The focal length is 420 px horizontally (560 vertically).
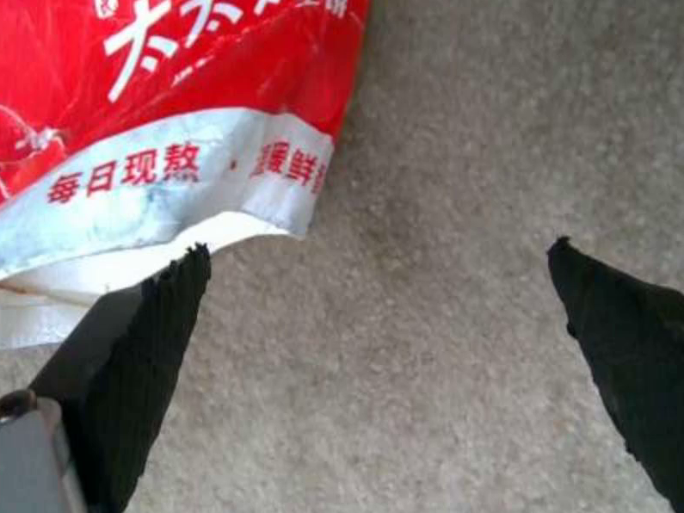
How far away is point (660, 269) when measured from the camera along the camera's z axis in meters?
0.149

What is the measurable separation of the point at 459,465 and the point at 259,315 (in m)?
0.093

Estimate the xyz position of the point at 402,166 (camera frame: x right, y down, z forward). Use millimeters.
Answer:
(22, -24, 148)

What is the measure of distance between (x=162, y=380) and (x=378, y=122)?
0.303ft

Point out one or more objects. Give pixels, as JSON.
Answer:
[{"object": "wrapper", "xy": [131, 107]}]

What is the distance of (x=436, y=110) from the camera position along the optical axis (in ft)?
0.472

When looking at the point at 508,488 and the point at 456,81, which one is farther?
the point at 508,488

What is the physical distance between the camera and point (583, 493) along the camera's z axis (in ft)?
0.548

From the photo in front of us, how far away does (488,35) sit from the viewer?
138 mm

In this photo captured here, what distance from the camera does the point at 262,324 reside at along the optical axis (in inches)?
6.39

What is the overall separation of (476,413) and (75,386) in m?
0.138

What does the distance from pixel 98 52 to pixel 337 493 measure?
15.1 cm

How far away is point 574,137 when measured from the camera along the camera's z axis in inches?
5.62

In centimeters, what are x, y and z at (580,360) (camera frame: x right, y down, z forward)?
(9.2, 3.0, 15.8)

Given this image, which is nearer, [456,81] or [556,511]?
[456,81]

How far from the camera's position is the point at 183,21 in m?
0.132

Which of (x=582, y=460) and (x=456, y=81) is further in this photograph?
(x=582, y=460)

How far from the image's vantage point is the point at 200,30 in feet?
0.431
